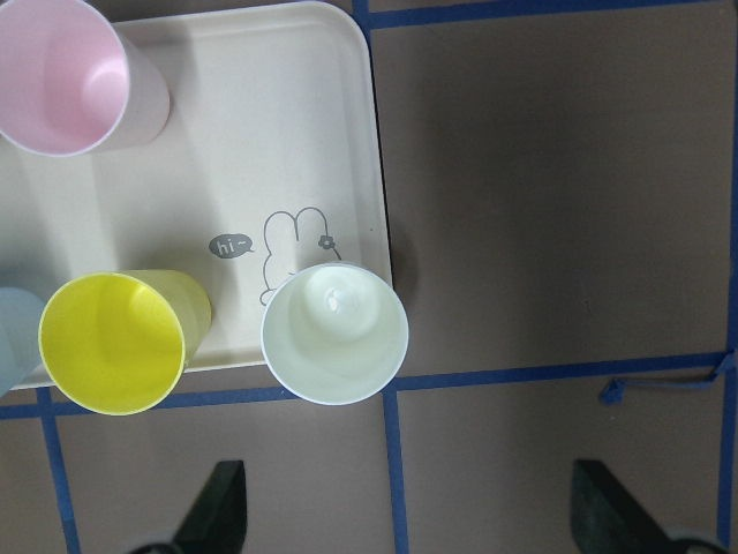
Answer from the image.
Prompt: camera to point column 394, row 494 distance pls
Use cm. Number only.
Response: 38.6

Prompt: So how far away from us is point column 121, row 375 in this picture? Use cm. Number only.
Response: 31.3

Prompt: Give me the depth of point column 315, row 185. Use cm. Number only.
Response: 34.6

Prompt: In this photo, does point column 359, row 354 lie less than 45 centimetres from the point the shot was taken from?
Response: Yep

